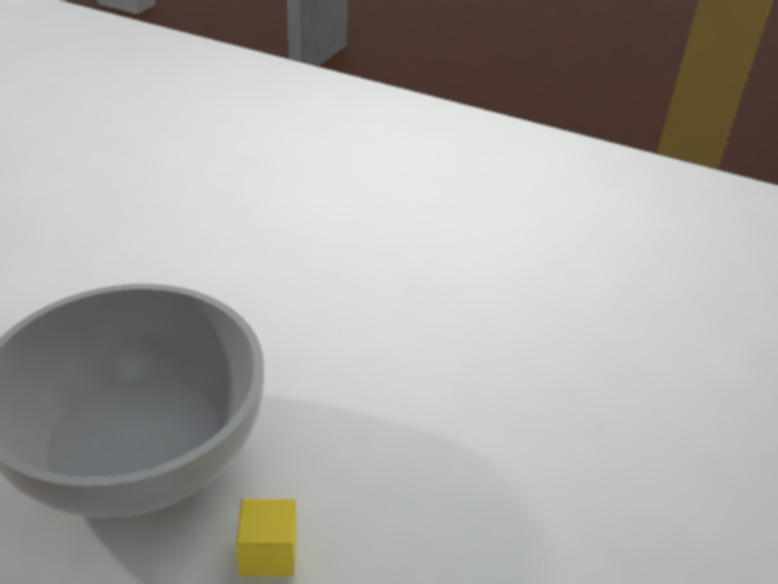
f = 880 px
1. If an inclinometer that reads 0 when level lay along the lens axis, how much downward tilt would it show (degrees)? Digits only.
39
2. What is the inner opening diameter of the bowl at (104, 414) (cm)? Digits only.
12.4
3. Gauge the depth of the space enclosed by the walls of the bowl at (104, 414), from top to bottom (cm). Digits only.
4.6
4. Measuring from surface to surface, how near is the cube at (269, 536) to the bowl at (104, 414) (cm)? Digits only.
1.6
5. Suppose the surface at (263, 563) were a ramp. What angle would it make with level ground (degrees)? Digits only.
90
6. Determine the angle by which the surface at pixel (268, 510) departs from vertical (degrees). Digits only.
90
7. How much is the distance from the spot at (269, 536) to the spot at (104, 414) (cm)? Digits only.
12.6
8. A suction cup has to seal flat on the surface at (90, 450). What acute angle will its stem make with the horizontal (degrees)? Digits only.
90
